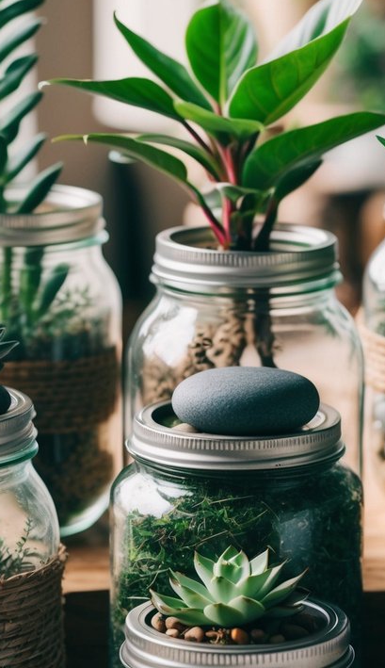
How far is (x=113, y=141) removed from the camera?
796 millimetres

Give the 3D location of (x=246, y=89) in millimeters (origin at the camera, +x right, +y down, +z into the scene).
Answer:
(29, -133, 782)

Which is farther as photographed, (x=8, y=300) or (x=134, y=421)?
(x=8, y=300)

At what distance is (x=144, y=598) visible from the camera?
730 millimetres

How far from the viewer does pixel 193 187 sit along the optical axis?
82 centimetres

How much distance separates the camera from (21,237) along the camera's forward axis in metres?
0.87

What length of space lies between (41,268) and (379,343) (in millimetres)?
216

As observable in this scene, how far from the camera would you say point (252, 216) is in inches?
32.6

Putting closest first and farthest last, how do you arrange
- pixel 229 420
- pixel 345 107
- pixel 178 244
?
pixel 229 420 → pixel 178 244 → pixel 345 107

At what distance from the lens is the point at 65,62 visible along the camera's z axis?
1.69 metres

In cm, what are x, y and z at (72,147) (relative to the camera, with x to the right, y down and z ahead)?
(-14, -22, 171)

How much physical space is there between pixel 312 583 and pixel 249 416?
102 mm

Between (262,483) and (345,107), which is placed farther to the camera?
(345,107)

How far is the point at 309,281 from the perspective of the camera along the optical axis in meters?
0.80

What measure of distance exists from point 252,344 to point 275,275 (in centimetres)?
5

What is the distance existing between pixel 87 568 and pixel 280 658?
0.27m

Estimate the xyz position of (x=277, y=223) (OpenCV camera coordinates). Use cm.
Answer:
(5, -7, 87)

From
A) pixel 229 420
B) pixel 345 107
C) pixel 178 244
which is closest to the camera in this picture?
pixel 229 420

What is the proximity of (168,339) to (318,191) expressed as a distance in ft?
4.18

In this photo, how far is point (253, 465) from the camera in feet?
2.25

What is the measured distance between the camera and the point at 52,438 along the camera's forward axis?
89 centimetres

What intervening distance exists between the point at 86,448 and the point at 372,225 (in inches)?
51.2
